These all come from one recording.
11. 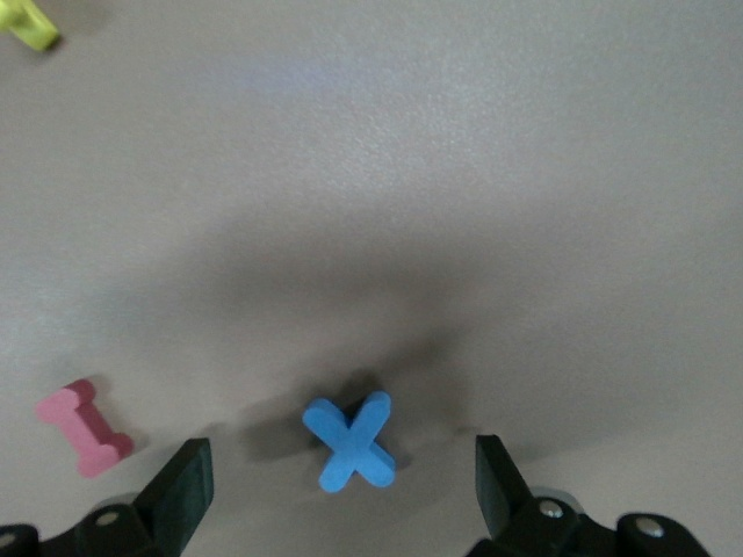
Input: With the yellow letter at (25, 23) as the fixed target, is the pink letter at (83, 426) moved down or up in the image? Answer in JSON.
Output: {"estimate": "up"}
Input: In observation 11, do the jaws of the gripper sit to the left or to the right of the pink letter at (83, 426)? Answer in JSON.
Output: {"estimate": "right"}
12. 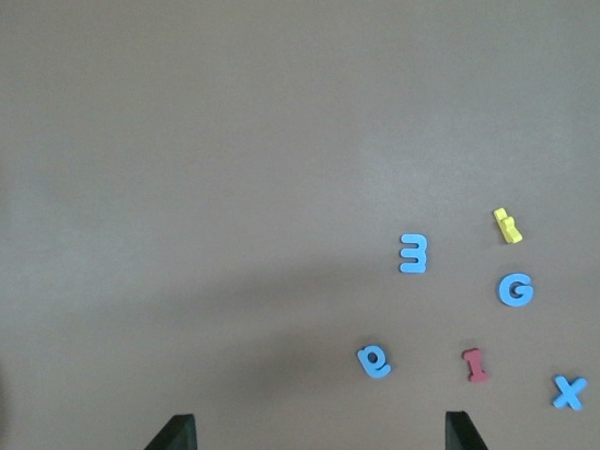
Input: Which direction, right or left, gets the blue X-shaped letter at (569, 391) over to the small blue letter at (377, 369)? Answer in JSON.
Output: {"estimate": "left"}
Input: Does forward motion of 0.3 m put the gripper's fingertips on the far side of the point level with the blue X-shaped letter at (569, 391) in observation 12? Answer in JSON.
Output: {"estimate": true}
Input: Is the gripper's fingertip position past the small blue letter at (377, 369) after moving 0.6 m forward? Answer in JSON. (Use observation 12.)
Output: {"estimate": true}
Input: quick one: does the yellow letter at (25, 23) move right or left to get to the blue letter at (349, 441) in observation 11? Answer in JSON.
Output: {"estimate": "right"}
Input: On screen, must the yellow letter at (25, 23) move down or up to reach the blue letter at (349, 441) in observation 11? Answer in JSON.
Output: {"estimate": "down"}
